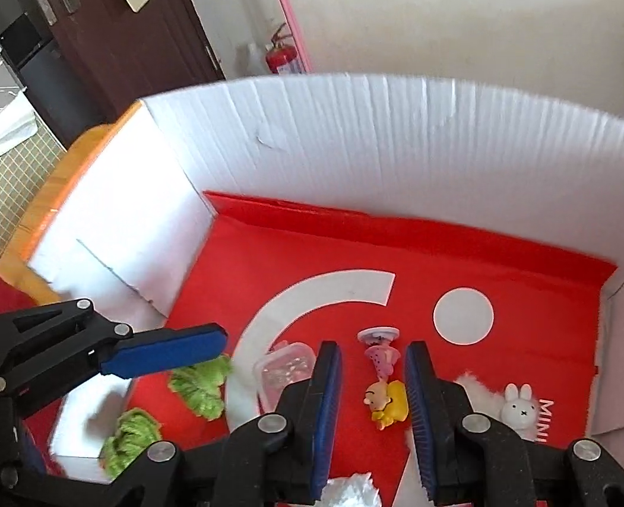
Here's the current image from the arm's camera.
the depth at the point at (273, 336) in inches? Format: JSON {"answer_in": 8.1}
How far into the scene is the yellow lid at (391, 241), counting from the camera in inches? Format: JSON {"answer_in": null}
